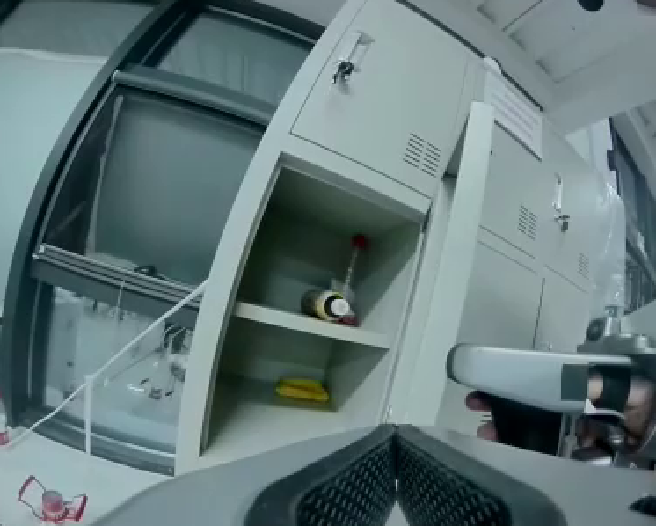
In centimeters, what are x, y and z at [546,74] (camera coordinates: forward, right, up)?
(114.7, 127.1, 126.3)

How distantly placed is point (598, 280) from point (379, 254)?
0.706m

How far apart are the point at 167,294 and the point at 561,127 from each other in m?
2.281

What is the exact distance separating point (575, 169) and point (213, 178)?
135.5 centimetres

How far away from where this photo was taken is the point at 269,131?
14.55 inches

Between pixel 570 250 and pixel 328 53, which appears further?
pixel 570 250

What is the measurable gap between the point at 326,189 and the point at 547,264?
522mm

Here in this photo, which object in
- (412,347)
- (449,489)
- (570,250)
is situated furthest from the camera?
(570,250)

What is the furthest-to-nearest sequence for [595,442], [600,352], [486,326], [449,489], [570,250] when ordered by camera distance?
[570,250]
[486,326]
[600,352]
[595,442]
[449,489]

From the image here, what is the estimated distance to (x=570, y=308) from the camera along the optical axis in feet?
1.615

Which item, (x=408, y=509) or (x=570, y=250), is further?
(x=570, y=250)

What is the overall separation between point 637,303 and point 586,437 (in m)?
4.284

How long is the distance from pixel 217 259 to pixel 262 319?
103 millimetres

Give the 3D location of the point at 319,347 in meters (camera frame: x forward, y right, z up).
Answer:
(0.727, -0.030, -0.234)

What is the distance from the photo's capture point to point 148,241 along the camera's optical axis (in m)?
1.093

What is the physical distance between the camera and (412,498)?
0.073 metres

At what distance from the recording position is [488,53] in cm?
111.4

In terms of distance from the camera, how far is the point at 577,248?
52.7cm

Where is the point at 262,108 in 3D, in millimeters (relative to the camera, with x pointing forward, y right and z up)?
(1105, -299, 664)

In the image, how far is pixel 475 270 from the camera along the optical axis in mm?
424

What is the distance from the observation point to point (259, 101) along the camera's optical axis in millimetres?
1108

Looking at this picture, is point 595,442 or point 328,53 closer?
point 595,442

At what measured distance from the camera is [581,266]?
0.524 metres
